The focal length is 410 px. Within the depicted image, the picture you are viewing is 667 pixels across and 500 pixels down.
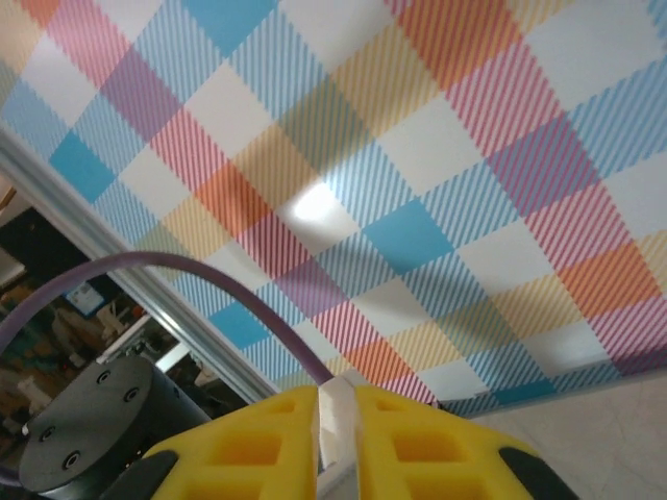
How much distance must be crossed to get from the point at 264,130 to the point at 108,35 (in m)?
0.219

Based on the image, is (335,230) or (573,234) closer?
(573,234)

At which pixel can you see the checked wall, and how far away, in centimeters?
(438, 155), 46.5 centimeters

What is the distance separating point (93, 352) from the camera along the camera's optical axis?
3.516 m

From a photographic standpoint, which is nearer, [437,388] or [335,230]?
[335,230]

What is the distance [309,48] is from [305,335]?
434mm

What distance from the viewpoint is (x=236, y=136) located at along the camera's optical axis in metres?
0.517

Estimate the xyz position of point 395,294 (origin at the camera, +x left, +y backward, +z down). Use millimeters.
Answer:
(-96, -587, 61)

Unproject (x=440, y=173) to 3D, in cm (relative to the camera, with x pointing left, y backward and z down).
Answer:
(-13.0, -47.5, -9.1)

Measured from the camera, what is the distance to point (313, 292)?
0.625m

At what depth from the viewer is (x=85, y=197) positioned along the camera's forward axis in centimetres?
64.3

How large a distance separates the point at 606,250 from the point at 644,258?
0.042m

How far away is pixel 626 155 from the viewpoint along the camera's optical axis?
415 mm

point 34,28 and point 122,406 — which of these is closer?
point 122,406

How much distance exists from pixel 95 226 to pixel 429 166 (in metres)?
0.535

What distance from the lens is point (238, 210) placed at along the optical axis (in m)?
0.578

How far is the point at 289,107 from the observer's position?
47.9cm

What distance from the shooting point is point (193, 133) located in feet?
1.744
